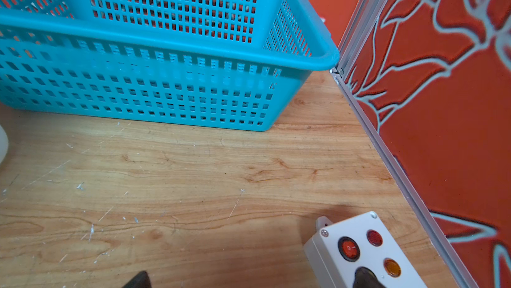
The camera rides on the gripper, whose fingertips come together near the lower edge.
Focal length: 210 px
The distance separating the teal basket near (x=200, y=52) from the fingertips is 6 inches.
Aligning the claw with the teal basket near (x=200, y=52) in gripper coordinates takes 2 inches left and 3 inches up.
